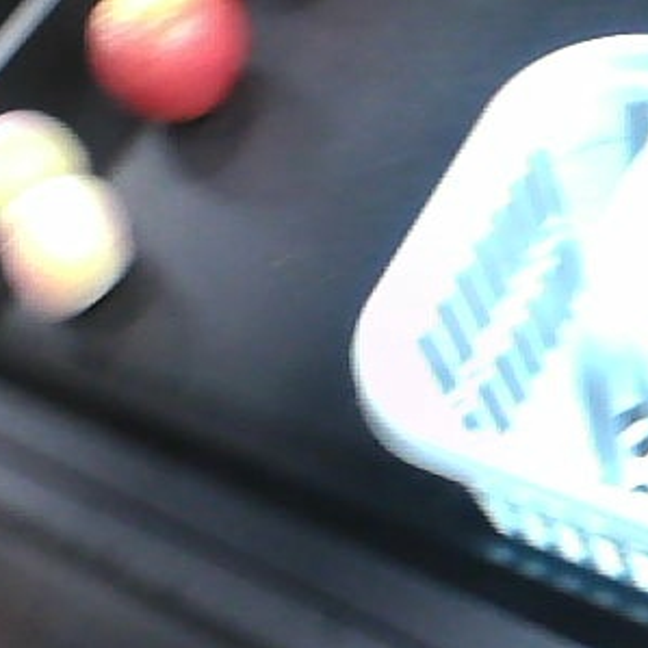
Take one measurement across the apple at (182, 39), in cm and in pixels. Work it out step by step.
Actual size ≈ 10.6 cm
Edges: (100, 81), (243, 9)
Apparent size = √((243 − 100)² + (81 − 9)²) = 160 px
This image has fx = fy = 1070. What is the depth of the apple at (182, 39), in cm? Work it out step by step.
Distance = focal length × actual size / apparent size = 1070 × 10.6 / 160 = 70.9 cm
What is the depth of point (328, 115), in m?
0.703
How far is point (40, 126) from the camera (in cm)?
71.3
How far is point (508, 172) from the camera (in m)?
0.450
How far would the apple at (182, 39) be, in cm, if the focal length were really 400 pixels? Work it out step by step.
Distance = focal length × actual size / apparent size = 400 × 10.6 / 160 = 26.5 cm
